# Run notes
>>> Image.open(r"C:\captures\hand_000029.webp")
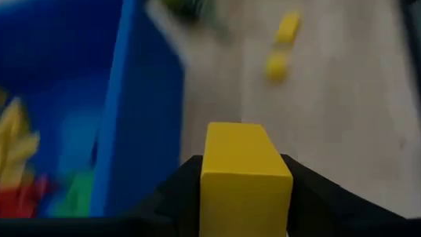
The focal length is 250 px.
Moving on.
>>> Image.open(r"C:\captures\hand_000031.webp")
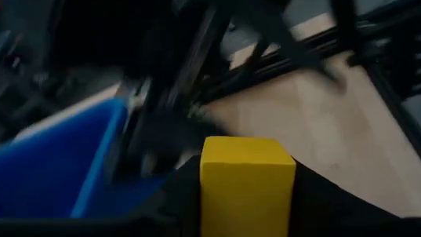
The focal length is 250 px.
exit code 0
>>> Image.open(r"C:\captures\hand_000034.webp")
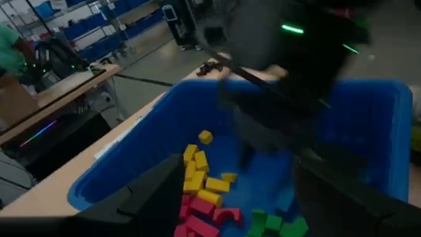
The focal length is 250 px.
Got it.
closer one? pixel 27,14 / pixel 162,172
Pixel 162,172.
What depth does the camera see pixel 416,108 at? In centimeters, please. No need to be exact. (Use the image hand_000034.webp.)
52 centimeters.
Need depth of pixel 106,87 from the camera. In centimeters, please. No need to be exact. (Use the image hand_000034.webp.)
257 centimeters.
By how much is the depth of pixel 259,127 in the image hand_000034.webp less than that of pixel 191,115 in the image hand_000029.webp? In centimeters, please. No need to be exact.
20 centimeters.
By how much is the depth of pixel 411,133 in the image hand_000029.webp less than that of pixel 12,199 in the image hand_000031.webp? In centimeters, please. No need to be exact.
25 centimeters.
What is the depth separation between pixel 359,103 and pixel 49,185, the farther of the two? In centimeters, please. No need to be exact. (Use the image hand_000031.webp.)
15 centimeters.
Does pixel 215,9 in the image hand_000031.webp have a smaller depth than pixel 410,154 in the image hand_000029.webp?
Yes.
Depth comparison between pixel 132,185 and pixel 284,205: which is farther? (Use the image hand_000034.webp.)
Pixel 284,205.
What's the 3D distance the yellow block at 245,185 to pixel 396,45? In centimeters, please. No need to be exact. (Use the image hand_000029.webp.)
42 centimeters.
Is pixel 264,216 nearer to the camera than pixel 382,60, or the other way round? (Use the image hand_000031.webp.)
Pixel 264,216.
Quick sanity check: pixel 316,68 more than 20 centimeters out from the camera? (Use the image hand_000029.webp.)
Yes.
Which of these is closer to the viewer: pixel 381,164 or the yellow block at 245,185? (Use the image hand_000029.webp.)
The yellow block at 245,185.
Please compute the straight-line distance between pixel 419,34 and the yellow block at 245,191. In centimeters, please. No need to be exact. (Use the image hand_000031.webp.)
54 centimeters.
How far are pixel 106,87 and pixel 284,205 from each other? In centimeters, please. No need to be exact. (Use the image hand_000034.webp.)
241 centimeters.
